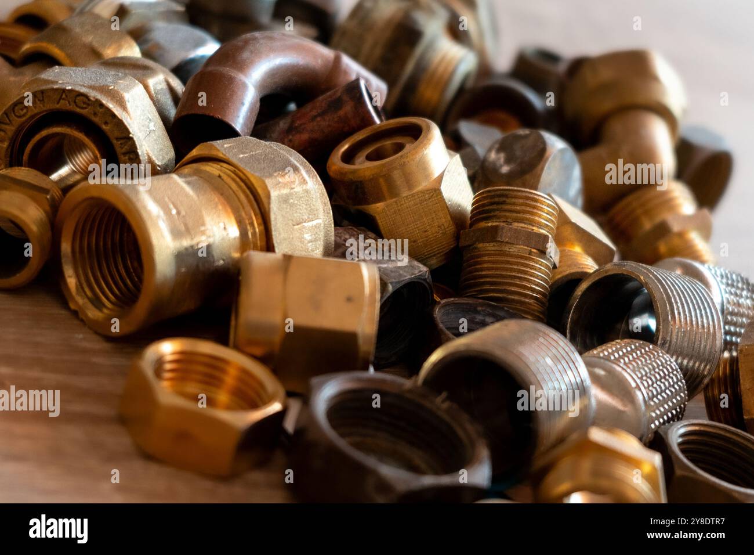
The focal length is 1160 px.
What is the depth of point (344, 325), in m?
0.17
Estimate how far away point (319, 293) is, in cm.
17.4
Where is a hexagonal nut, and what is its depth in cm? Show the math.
Pixel: (203, 407)
Endpoints: (126, 384), (281, 428)
Size in the image = √((281 - 126)² + (428 - 384)²) = 161 px
Physical size ≈ 2.3 cm
Distance = focal length · physical size / size in the image = 1160 · 2.3 / 161 = 16.6 cm
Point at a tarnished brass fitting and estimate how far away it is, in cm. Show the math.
Pixel: (187, 233)
Endpoints: (62, 280), (318, 180)
Size in the image = √((318 - 62)² + (280 - 180)²) = 275 px
Physical size ≈ 4.4 cm
Distance = focal length · physical size / size in the image = 1160 · 4.4 / 275 = 18.6 cm
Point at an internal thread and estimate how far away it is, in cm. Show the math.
Pixel: (107, 259)
Endpoints: (95, 201), (116, 313)
Size in the image = √((116 - 95)² + (313 - 201)²) = 114 px
Physical size ≈ 1.8 cm
Distance = focal length · physical size / size in the image = 1160 · 1.8 / 114 = 18.3 cm
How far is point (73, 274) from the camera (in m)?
0.19
